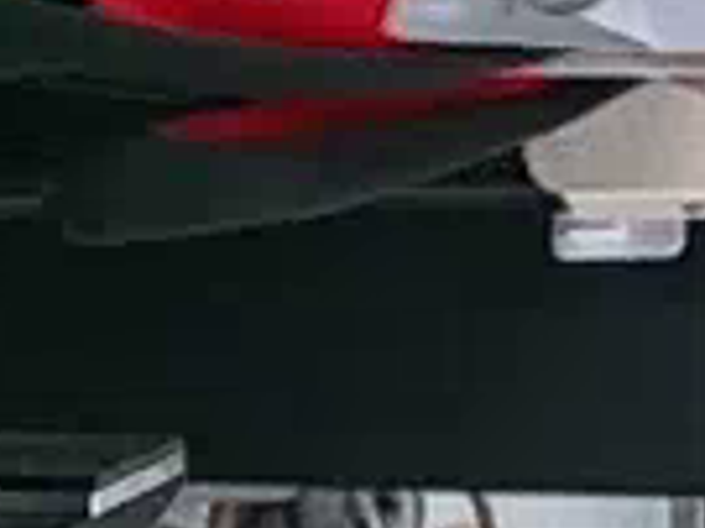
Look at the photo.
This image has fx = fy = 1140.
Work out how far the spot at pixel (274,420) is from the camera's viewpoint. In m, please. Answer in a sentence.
Measured from the camera, the spot at pixel (274,420) is 0.420 meters away.

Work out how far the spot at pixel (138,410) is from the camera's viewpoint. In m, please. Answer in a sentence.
Measured from the camera, the spot at pixel (138,410) is 0.445 meters away.

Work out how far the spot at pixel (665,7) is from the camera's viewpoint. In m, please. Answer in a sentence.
Measured from the camera, the spot at pixel (665,7) is 0.206 meters away.

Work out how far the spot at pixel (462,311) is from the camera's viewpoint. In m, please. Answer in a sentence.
Measured from the camera, the spot at pixel (462,311) is 0.395 meters away.

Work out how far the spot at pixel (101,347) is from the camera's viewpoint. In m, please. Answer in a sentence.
Measured from the camera, the spot at pixel (101,347) is 0.456 meters away.

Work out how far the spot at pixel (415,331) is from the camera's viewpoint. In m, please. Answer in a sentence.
Measured from the camera, the spot at pixel (415,331) is 0.402 meters away.

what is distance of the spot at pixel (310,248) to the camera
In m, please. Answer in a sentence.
The camera sees the spot at pixel (310,248) at a depth of 0.425 meters.

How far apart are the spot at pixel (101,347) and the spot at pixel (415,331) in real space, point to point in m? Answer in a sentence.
Measured point to point, the spot at pixel (101,347) and the spot at pixel (415,331) are 0.122 meters apart.

